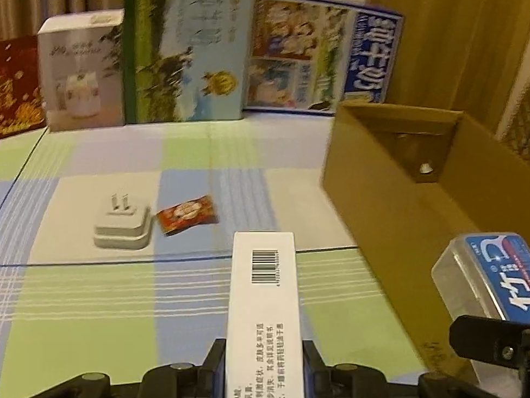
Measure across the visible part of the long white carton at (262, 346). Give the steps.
Real size ≈ 2.4 cm
Endpoints: (226, 346), (301, 346)
Apparent size = 301 - 226 = 75 px
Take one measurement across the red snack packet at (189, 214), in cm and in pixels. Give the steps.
Real size ≈ 6.6 cm
Endpoints: (159, 222), (214, 208)
Apparent size = sqrt((214 - 159)^2 + (222 - 208)^2) = 57 px
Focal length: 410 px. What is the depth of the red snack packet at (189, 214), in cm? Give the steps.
Depth = focal length * real size / apparent size = 410 * 6.6 / 57 = 47.5 cm
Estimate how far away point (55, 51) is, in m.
0.502
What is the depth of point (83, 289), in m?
0.375
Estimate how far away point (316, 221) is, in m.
0.498
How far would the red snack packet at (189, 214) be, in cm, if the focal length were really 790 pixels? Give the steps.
Depth = focal length * real size / apparent size = 790 * 6.6 / 57 = 91.5 cm
